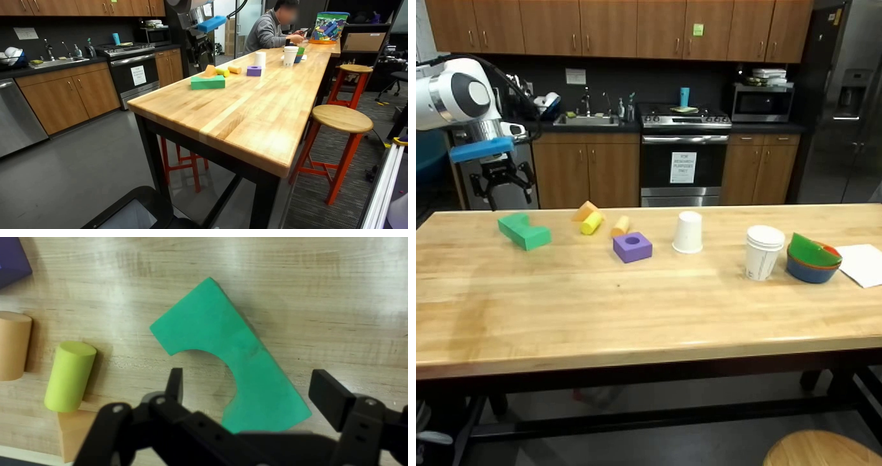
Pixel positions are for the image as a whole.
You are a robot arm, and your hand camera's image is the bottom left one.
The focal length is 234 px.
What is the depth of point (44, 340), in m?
0.302
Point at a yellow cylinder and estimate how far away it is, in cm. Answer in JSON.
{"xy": [70, 377], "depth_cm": 26.2}
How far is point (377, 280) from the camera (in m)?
0.213
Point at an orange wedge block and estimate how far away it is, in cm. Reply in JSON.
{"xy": [74, 431], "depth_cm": 26.1}
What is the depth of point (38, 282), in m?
0.287
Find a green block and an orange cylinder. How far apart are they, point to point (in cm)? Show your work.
Green block: pixel (251, 364), depth ≈ 21.2 cm
Orange cylinder: pixel (12, 345), depth ≈ 27.7 cm
Offset across the image ≈ 27.0 cm
Depth offset = 27.7 - 21.2 = 6.5 cm
Straight-line distance = √(offset across the image² + depth offset²) = √(27.0² + 6.5²) = 27.8 cm
